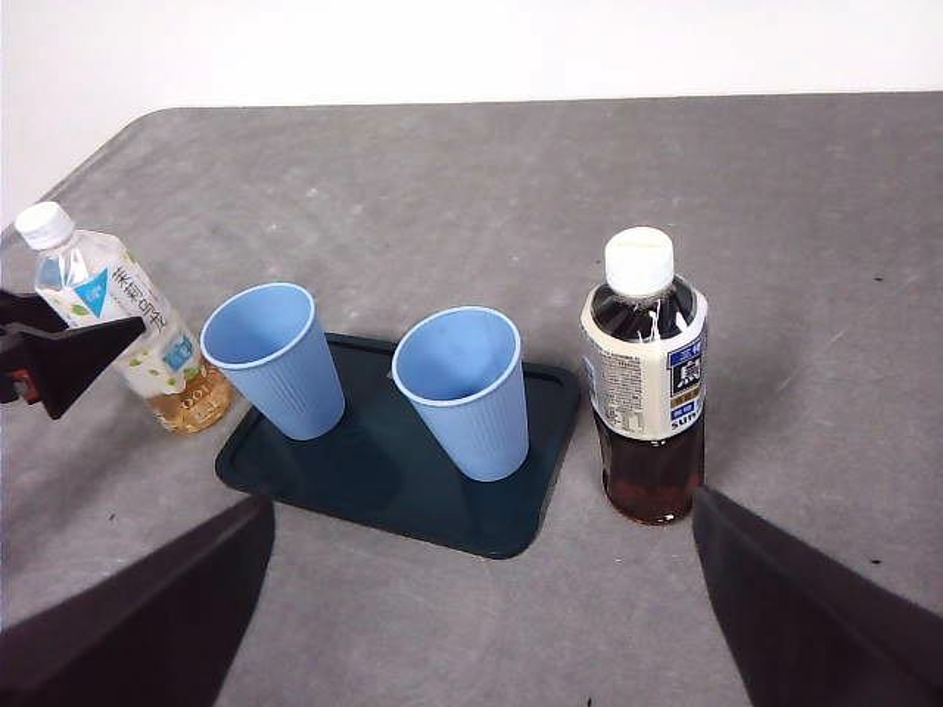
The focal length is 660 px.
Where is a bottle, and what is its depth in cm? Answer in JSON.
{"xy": [90, 279], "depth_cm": 45.1}
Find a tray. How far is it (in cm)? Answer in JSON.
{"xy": [377, 472], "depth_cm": 49.6}
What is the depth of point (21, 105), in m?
1.075
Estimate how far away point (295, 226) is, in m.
0.742
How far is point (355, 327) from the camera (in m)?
0.613
